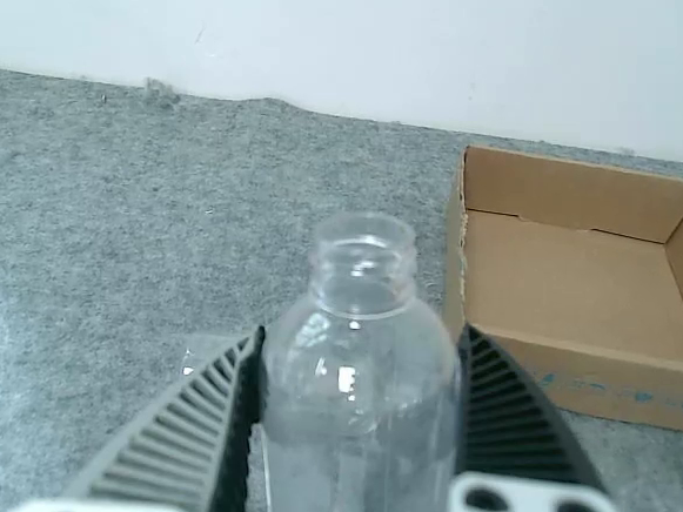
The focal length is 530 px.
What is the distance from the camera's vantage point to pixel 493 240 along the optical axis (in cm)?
40.3

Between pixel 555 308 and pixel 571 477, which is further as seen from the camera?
pixel 555 308

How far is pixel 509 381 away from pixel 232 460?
5.5 centimetres

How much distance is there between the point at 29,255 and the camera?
340 millimetres

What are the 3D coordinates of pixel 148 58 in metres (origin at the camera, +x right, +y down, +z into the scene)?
(-0.185, -0.190, 0.508)

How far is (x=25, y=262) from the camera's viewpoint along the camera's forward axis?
33.5 centimetres

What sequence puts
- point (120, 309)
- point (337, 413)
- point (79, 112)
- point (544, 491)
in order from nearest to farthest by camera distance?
point (544, 491), point (337, 413), point (120, 309), point (79, 112)

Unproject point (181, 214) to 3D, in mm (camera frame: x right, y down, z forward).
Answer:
(-116, -30, 383)

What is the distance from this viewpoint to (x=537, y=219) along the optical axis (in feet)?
1.383

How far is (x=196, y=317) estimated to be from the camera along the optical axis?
315mm

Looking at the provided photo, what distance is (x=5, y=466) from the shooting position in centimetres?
24.0

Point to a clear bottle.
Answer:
(362, 254)

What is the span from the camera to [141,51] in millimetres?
505

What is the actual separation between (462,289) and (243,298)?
13.3cm

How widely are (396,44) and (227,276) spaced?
27.7 cm

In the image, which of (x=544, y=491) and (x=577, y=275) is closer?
(x=544, y=491)

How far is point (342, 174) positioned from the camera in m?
0.434

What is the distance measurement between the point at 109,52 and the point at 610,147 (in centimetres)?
49.4
